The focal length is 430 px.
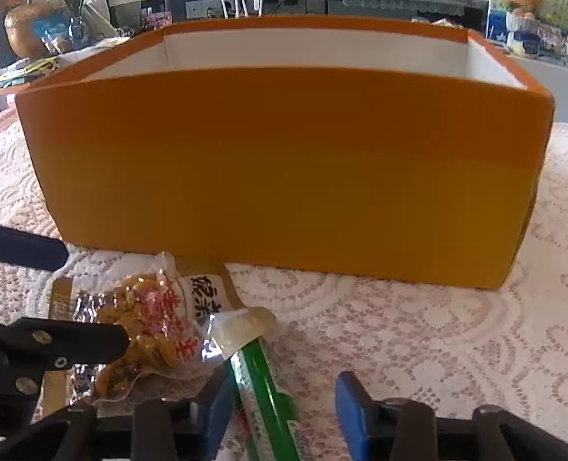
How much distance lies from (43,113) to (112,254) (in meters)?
0.10

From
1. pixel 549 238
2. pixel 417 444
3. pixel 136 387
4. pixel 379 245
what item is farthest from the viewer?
pixel 549 238

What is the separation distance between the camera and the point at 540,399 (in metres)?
0.16

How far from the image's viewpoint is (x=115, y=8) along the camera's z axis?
192.3 cm

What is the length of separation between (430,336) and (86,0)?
2350mm

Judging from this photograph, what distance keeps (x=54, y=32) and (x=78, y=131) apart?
2.19m

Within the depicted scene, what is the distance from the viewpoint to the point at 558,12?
131.9cm

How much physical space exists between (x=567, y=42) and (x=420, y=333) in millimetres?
1731

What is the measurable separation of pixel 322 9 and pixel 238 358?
1862 millimetres

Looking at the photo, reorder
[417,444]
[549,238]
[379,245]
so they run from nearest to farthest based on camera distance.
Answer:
[417,444] → [379,245] → [549,238]

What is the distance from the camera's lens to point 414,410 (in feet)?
0.28

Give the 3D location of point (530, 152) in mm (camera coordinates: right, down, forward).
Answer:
(111, -38, 171)

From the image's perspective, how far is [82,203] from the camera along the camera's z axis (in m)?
0.25

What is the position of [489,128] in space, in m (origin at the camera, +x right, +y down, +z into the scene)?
(0.089, -0.047, 0.171)

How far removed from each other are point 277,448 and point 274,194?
0.13m

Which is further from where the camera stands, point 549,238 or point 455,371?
point 549,238

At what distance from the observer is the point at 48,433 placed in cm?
7.1

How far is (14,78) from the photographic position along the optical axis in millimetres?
1774

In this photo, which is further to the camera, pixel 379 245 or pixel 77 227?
pixel 77 227

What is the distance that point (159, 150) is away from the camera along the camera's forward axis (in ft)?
0.70

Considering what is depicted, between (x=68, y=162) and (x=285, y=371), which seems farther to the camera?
(x=68, y=162)

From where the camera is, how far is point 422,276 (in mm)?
224

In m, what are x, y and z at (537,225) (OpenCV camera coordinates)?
(0.181, -0.008, 0.271)
